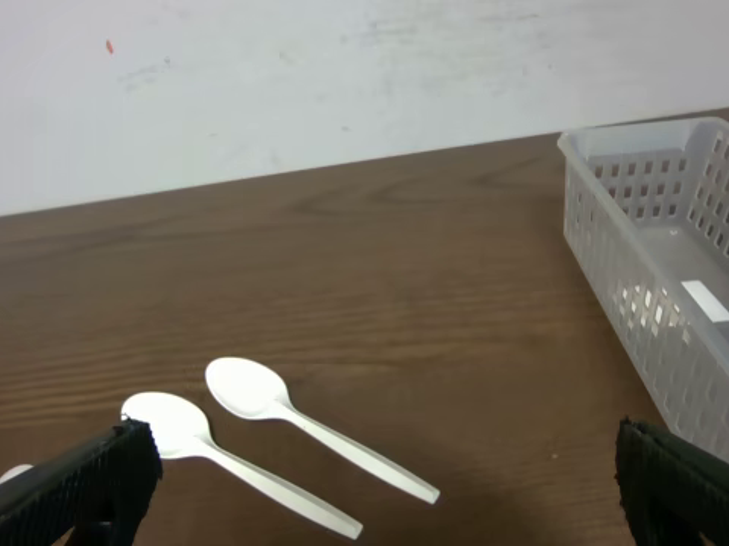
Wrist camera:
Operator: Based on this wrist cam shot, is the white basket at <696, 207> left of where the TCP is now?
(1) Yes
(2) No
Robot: (2)
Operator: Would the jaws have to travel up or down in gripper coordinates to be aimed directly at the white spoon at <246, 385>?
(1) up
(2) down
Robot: (2)
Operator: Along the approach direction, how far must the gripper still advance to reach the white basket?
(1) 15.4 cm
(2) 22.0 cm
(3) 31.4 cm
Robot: (3)
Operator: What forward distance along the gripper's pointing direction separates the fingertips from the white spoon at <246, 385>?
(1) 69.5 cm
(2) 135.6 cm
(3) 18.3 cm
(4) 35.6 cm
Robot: (3)
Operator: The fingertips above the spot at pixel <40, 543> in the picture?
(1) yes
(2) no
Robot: (1)
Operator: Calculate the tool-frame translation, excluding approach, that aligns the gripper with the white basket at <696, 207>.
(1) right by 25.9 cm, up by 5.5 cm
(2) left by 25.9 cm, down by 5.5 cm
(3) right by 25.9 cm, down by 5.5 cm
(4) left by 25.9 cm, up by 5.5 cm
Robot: (3)
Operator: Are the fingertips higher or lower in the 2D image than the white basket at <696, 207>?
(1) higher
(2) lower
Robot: (2)
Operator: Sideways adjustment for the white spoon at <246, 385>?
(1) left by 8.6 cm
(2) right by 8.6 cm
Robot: (1)
